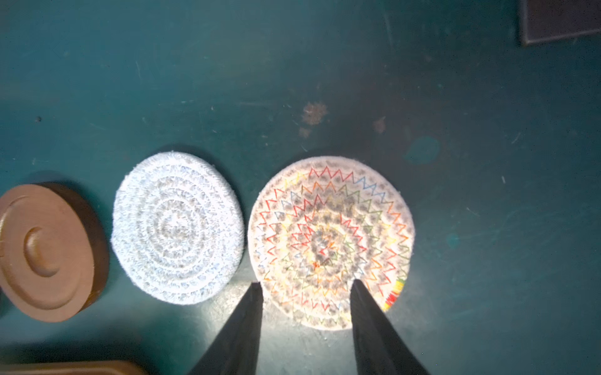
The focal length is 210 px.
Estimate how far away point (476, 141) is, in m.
0.123
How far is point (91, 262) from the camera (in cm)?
16.4
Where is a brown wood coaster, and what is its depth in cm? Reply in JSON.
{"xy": [53, 241], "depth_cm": 17.1}
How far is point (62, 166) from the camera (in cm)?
17.0
